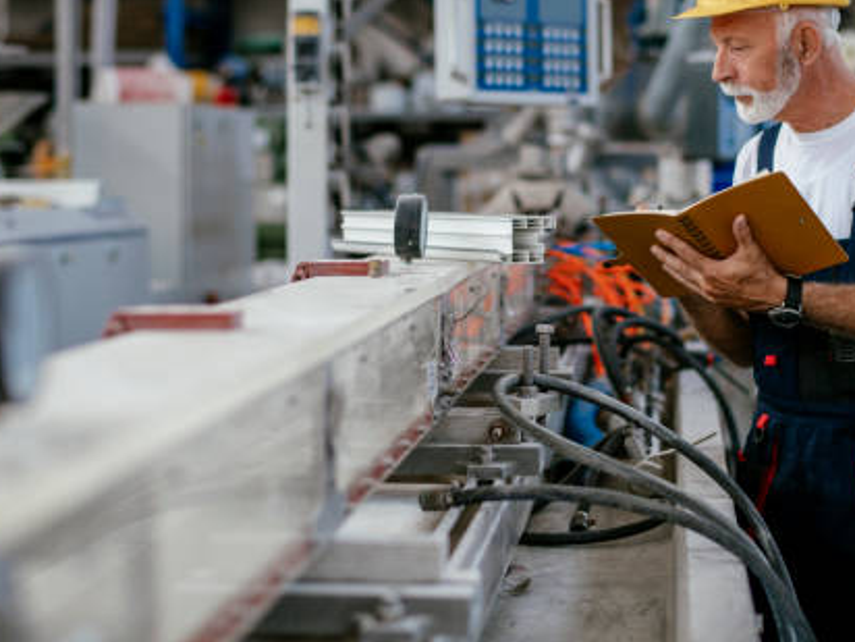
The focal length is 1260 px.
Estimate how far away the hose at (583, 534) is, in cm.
164.4
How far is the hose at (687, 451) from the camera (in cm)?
155.6
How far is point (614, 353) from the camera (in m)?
2.18
